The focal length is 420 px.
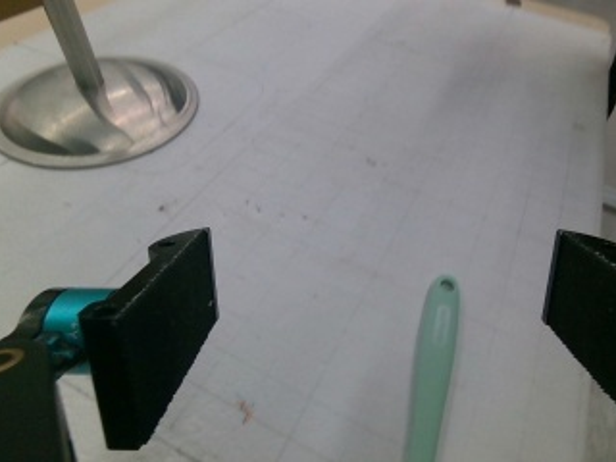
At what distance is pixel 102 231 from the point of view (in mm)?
257

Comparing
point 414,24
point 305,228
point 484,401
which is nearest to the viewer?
point 484,401

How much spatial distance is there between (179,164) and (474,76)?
295mm

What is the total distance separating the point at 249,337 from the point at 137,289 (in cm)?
15.0

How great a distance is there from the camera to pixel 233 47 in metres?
0.415

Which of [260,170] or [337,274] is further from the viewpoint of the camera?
[260,170]

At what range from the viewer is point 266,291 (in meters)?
0.234

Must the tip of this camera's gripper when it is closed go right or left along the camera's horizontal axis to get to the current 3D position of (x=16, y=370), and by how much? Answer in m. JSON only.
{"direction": "left", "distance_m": 0.059}

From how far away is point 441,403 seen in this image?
0.641ft

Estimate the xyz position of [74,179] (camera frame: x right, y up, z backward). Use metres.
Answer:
(-0.153, 0.033, -0.285)

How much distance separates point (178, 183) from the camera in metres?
0.286

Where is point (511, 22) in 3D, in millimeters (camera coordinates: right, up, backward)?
(252, 259, -497)

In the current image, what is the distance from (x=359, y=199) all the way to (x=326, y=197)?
2.2 cm

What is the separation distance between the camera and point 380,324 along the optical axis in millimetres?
223

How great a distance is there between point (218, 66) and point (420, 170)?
212 millimetres

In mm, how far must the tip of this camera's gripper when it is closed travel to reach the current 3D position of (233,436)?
122

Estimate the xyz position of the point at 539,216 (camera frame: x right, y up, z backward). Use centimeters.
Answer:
(16.3, 1.0, -28.0)

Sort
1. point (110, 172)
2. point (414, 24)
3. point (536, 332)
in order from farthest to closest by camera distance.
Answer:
point (414, 24), point (110, 172), point (536, 332)

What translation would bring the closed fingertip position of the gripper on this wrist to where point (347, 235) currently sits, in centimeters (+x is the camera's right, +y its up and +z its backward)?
(0.7, 0.4, -14.9)

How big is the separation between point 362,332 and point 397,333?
0.019 metres

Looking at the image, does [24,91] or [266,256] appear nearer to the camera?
[266,256]

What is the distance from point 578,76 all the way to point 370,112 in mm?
247

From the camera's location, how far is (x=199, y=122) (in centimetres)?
33.2

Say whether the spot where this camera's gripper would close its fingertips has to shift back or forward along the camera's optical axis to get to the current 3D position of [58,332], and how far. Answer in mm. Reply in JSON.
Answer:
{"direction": "back", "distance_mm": 37}

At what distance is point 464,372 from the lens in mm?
207

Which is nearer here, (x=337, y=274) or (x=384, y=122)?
(x=337, y=274)

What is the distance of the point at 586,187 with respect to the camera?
301 mm
